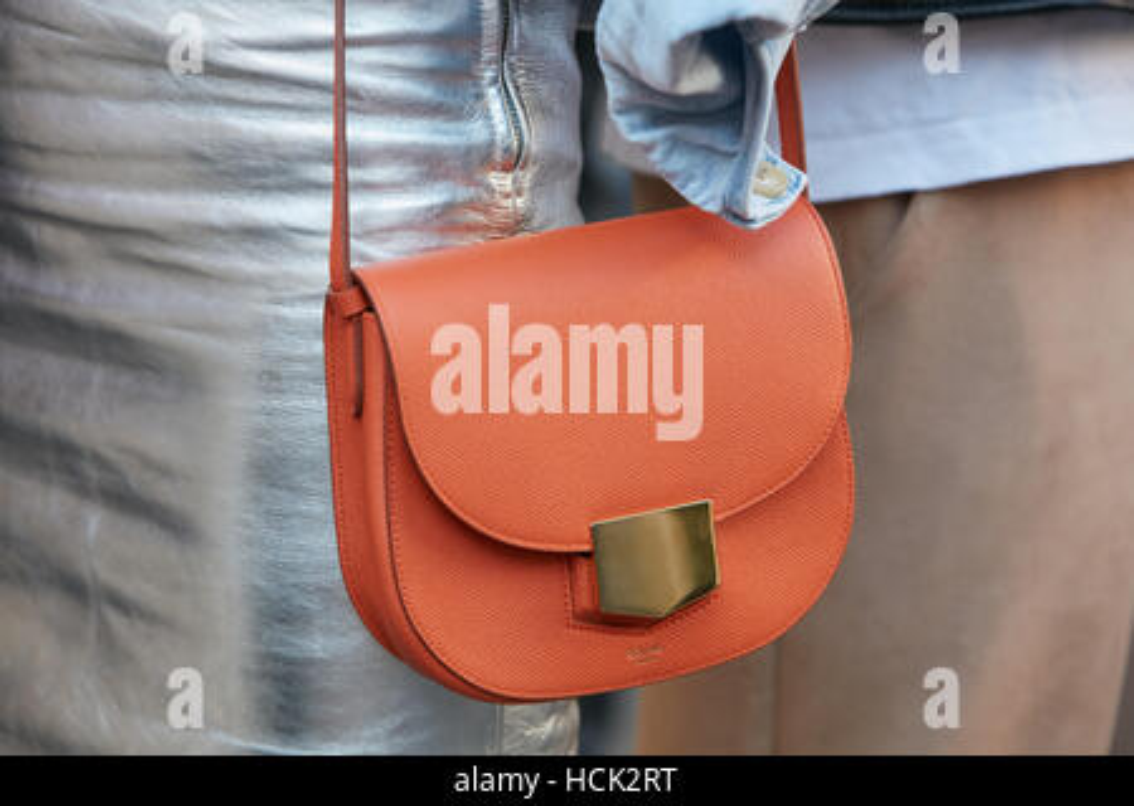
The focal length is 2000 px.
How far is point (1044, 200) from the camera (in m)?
1.067
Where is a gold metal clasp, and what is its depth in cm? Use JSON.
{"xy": [656, 560], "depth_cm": 93.3}
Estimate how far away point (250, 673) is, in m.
0.994
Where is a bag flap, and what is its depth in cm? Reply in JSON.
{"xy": [643, 306], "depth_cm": 92.9}
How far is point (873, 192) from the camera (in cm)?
105.9
